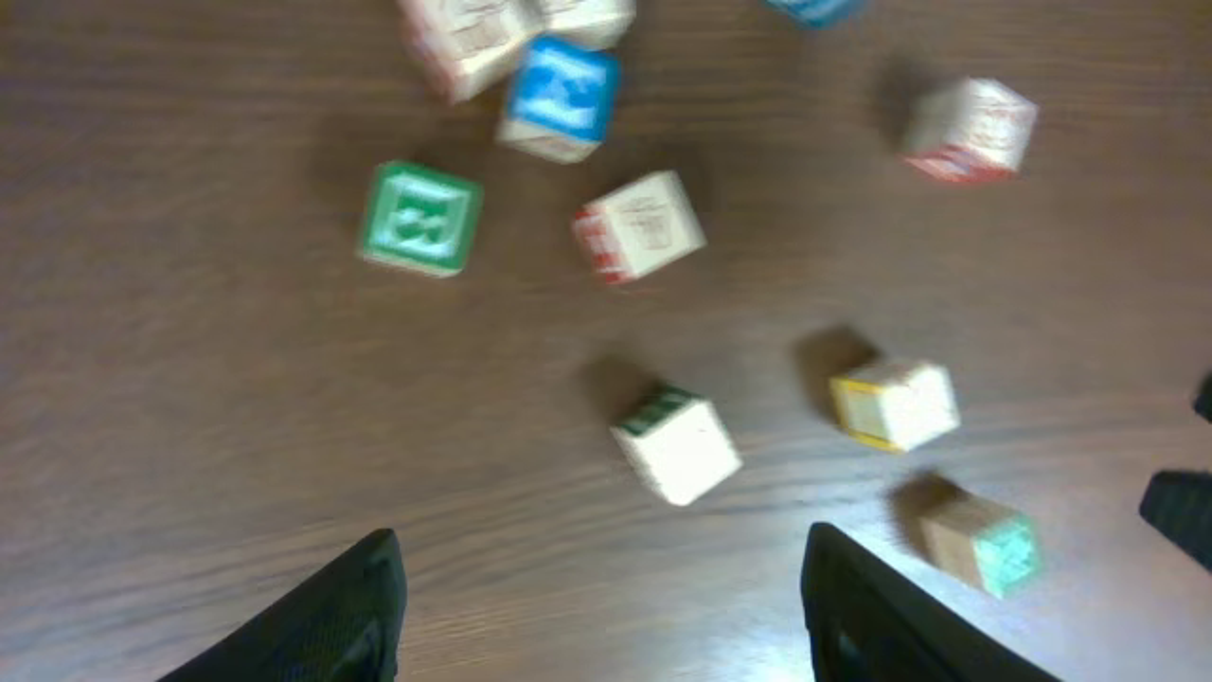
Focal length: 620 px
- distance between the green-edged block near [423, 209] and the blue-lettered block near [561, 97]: 60 mm
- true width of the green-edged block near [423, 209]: 34 mm
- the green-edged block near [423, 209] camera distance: 197 mm
